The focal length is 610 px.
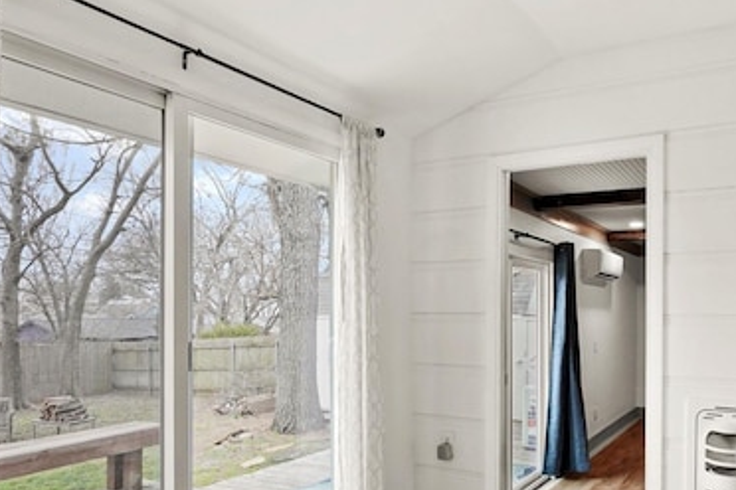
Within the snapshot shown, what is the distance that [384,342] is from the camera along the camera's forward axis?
11.3 ft

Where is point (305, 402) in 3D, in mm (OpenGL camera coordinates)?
(-290, -763, -2988)

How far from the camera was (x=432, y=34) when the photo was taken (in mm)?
2848

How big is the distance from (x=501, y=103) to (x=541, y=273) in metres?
1.99

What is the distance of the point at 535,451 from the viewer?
4824 millimetres

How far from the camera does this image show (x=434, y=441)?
11.6ft

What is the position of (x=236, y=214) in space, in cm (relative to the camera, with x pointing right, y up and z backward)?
(-54, 12, -278)

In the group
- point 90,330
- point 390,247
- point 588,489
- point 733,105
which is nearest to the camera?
point 90,330

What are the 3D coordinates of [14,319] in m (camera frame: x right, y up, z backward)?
(-1.07, -0.24, -2.07)

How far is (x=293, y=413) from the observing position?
116 inches

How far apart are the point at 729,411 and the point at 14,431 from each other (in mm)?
2778

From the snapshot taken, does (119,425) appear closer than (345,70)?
Yes

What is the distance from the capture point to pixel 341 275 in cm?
308

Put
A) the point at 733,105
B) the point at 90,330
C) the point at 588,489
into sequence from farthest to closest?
the point at 588,489 → the point at 733,105 → the point at 90,330

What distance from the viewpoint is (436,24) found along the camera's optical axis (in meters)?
2.79

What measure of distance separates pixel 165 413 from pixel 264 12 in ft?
5.12

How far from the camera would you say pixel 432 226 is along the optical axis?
3644mm

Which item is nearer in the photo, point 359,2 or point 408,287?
point 359,2

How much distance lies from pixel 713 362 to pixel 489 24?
1882mm

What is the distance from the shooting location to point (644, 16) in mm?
2762

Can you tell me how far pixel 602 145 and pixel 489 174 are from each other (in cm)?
65

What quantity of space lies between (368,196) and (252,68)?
811 millimetres

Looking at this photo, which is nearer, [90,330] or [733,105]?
[90,330]
